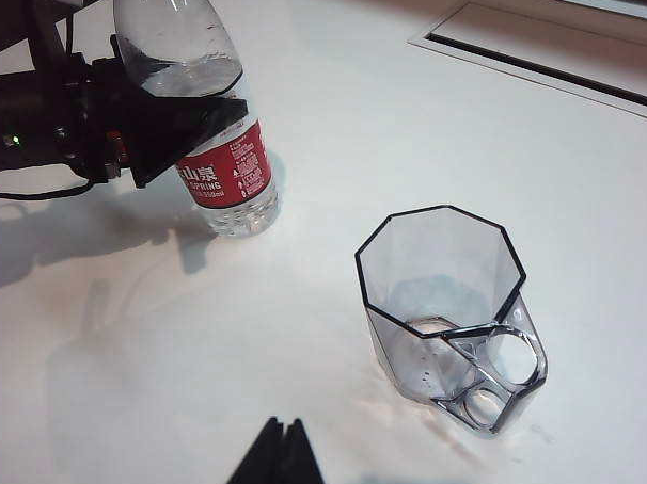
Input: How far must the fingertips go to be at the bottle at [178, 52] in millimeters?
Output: 252 mm
